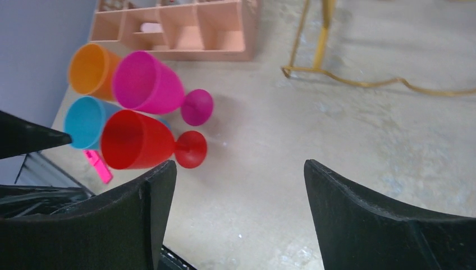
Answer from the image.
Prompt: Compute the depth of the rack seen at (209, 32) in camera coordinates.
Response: 45.8 centimetres.

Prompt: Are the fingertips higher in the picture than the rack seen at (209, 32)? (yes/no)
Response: No.

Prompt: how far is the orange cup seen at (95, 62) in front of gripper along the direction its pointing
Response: 27.3 centimetres.

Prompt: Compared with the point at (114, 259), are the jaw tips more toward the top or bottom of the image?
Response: Top.

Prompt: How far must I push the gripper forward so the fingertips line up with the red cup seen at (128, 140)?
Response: 15.1 centimetres.

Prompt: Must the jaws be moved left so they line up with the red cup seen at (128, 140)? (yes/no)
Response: Yes.

